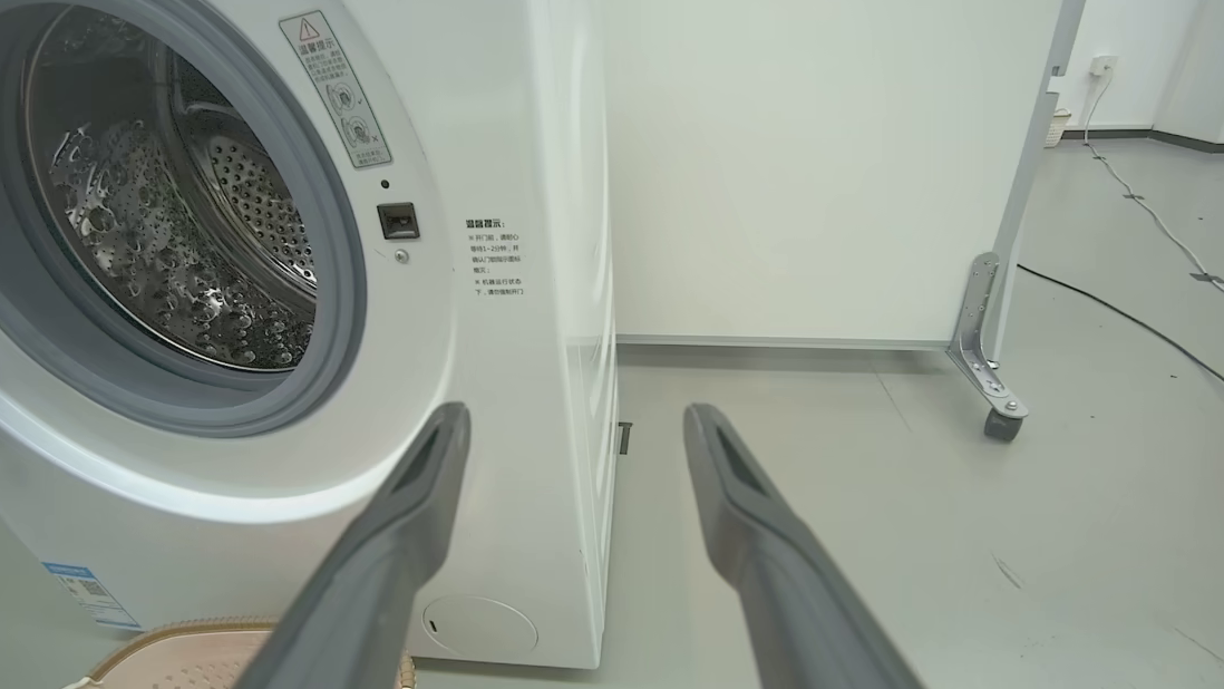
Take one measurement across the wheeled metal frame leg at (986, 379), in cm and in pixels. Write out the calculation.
Real span ~ 24.2 cm
Edges: (968, 281), (998, 438)
Span in the image = sqrt((998 - 968)**2 + (438 - 281)**2) = 160 px
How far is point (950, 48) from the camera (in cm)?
66.5
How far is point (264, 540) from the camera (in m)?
0.46
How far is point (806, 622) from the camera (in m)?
0.06
